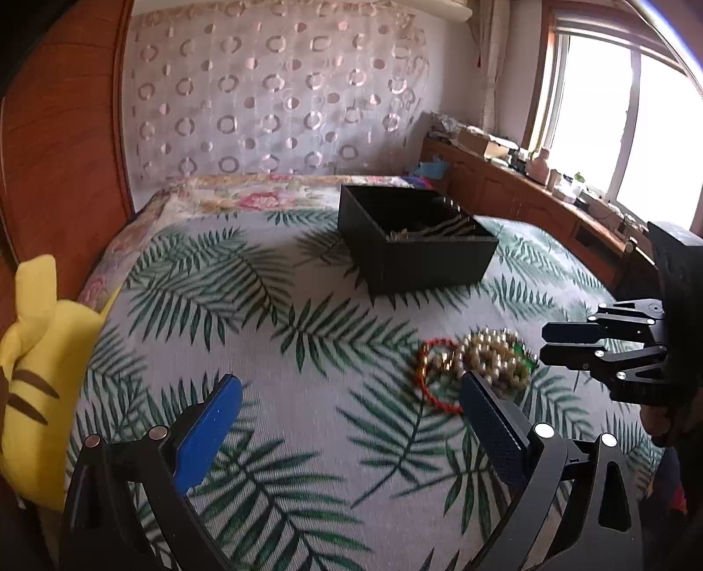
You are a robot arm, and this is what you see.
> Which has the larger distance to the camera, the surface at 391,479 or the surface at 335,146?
The surface at 335,146
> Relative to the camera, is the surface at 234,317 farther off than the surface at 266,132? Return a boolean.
False
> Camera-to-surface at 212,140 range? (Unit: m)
1.53 metres
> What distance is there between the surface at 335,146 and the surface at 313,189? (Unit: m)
0.93 metres
